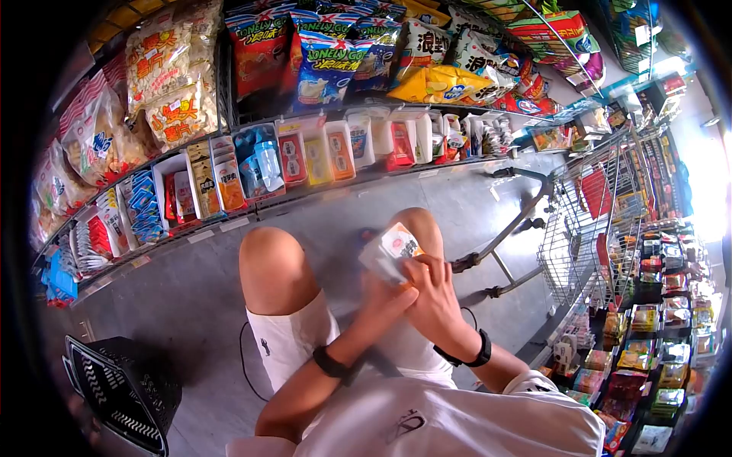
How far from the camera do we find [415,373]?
429mm

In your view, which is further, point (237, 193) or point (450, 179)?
point (450, 179)

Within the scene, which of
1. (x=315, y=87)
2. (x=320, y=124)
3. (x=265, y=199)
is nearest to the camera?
(x=315, y=87)

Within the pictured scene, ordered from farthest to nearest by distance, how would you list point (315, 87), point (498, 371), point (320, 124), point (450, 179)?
point (450, 179) > point (320, 124) > point (315, 87) > point (498, 371)

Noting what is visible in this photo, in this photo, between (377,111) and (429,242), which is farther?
(377,111)

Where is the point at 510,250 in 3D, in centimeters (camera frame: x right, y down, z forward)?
(75.3, 8.6, 125.5)

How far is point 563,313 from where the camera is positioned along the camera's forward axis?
50.44 inches

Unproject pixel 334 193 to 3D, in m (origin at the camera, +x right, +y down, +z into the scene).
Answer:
(-0.163, -0.139, 0.754)

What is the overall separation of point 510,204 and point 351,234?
1.007m

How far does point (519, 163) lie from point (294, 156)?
1.387 m

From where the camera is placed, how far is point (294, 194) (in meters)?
0.674

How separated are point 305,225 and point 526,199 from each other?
1390mm

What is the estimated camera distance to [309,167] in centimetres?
65.5

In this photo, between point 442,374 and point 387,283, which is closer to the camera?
point 387,283

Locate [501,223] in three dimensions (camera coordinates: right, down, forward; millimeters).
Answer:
(657, -68, 1207)

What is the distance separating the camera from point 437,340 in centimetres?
33.3

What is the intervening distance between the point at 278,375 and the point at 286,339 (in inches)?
3.43

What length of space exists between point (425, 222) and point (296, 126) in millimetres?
316

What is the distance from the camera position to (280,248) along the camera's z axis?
13.13 inches

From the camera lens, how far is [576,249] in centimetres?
83.0

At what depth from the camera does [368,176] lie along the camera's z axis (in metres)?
0.770

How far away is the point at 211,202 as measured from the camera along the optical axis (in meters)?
0.563

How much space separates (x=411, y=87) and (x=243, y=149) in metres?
0.488
